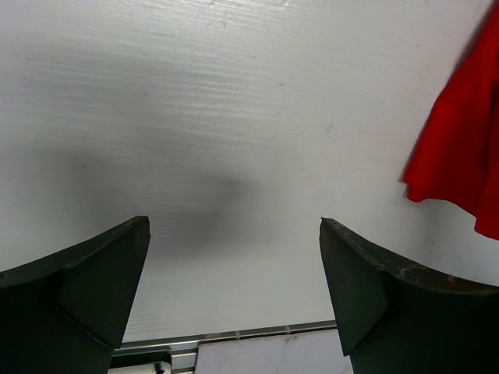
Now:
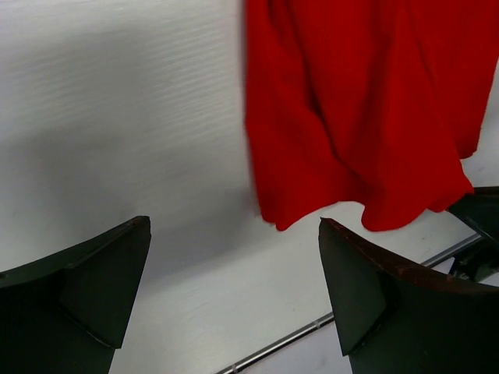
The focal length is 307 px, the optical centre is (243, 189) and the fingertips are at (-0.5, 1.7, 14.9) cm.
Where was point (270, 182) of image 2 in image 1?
[425, 158]
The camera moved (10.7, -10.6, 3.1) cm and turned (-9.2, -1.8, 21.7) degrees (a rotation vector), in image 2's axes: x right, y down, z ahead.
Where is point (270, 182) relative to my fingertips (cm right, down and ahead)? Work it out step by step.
Same point in image 1: (425, 158)
Lens distortion: small
Corrected for the turn = (425, 158) rotated by (9.2, 1.8, -21.7) degrees = (412, 34)
Parallax in y = 34 - 182 = -148 px
Pixels from centre = 34 - 189 = -155 px
Depth = (focal length * move down - pixels from centre * move ahead) / parallax = (307 * (-10.6) - (-155) * 3.1) / (-148) = (-3254.2 - (-480.5)) / (-148) = -2773.7 / (-148) = 18.7 cm
Right of the camera = (x - centre x) * depth / focal length = (270 - 243) * 18.7 / 307 = 1.6 cm
Down from the camera = (y - centre y) * depth / focal length = (182 - 189) * 18.7 / 307 = -0.4 cm
From the fingertips = (right, down, depth) - fingertips = (1.6, -0.4, 18.7) - (-0.5, 1.7, 14.9) = (2.1, -2.1, 3.8) cm
Between the fingers? no
